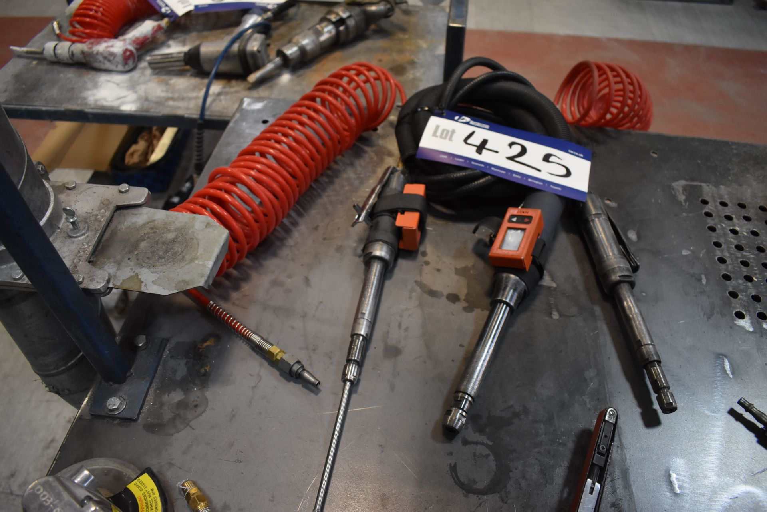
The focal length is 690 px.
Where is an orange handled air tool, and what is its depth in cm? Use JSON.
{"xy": [508, 285], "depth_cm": 78.4}
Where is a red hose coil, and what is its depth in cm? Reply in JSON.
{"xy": [293, 154], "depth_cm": 86.6}
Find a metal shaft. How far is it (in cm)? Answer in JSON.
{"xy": [623, 294], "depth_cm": 79.4}
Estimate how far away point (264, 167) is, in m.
0.837
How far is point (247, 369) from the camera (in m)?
0.757
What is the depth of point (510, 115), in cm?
94.9
